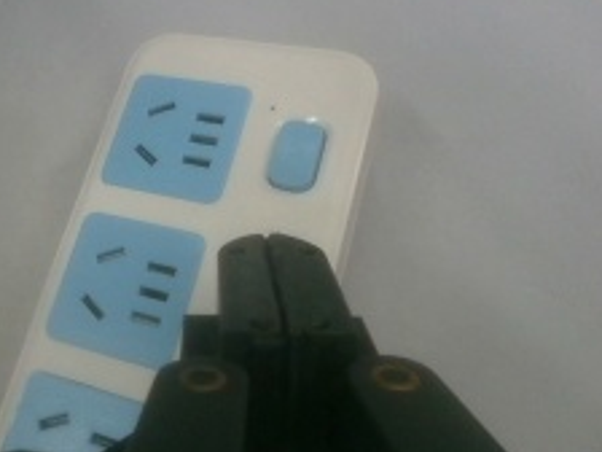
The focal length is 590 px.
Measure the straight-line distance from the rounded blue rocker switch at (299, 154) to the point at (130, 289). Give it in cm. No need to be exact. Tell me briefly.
Just about 5 centimetres.
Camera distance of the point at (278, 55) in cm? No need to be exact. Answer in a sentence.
I'd estimate 16 centimetres.
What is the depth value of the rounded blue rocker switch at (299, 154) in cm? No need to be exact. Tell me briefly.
15 centimetres or so.
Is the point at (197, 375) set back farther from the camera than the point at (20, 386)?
no
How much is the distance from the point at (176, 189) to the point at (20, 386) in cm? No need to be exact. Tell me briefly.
Roughly 6 centimetres in a straight line.
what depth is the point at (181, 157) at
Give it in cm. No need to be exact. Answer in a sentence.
That's 15 centimetres.
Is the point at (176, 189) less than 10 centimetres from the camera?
no
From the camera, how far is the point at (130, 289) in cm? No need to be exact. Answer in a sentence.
The point at (130, 289) sits about 14 centimetres away.
